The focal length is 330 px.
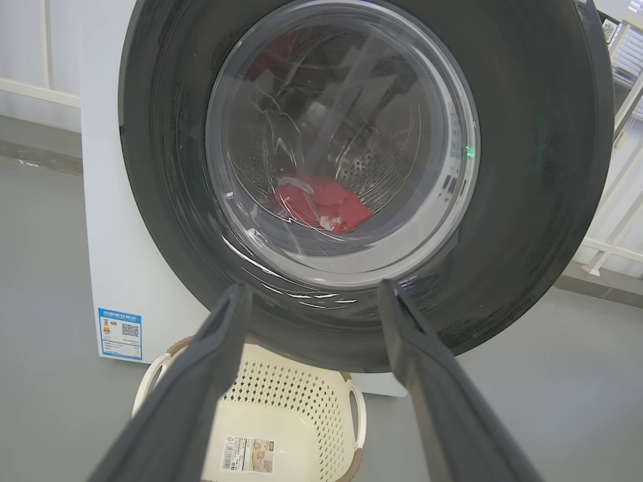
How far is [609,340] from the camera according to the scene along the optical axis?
1082 mm

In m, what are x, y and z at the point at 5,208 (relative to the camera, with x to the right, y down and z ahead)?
(-0.748, -0.076, 0.739)

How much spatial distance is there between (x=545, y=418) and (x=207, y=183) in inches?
33.75

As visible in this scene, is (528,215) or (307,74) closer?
(528,215)

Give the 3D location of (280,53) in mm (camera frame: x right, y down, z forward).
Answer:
(-46, -209, 354)

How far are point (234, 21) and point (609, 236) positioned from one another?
1.46m

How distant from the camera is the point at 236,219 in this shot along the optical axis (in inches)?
16.94

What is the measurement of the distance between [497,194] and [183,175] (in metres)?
0.34

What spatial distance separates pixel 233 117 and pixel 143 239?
20.7cm

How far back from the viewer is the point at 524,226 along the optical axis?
10.89 inches

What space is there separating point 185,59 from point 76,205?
2.317 ft

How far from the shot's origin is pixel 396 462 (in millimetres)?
540

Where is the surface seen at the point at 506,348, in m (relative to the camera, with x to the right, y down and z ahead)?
(0.523, 0.304, 0.909)

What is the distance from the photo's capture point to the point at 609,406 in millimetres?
805

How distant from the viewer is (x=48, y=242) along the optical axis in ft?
2.33

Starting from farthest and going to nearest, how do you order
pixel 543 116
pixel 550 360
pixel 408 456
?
pixel 550 360
pixel 408 456
pixel 543 116

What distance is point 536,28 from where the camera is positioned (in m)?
0.22

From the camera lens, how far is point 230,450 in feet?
1.58

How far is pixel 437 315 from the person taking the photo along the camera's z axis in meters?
0.34

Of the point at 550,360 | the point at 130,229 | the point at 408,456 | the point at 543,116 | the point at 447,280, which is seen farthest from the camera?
the point at 550,360

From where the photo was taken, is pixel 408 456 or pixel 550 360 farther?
pixel 550 360

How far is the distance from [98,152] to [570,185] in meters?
0.49

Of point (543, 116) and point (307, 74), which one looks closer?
point (543, 116)
